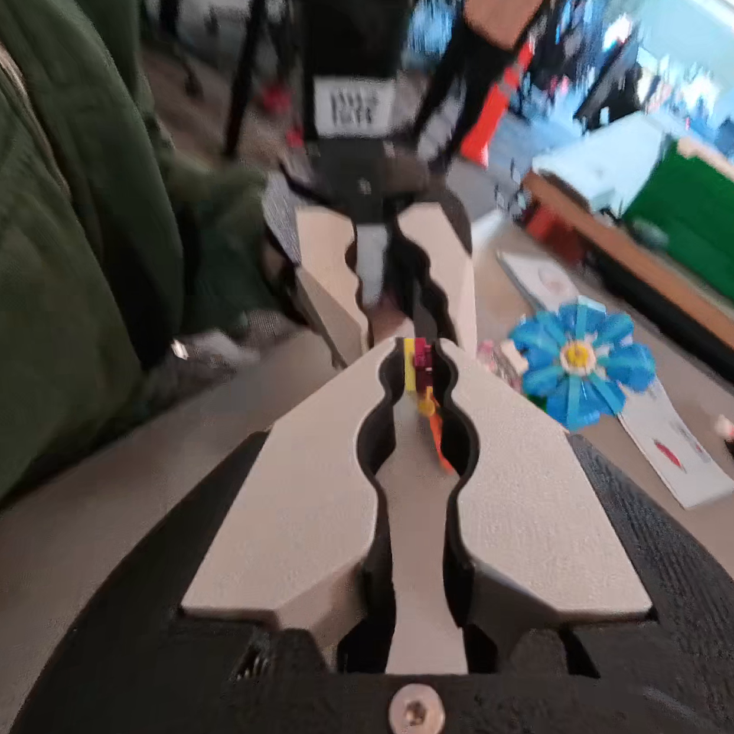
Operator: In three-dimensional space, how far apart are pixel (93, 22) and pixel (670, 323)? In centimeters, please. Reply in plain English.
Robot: Pixel (93, 22) and pixel (670, 323) sit about 79.1 cm from each other.
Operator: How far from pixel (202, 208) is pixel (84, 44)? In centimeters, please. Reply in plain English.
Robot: The real-world distance between pixel (84, 44) and pixel (202, 208) is approximately 11.6 cm.
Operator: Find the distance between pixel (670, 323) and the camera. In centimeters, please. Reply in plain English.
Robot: Pixel (670, 323) lies at roughly 72.6 cm from the camera.
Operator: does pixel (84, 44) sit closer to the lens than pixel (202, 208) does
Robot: yep
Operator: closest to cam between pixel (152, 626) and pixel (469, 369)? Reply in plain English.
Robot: Out of pixel (152, 626) and pixel (469, 369), closest to the camera is pixel (152, 626).
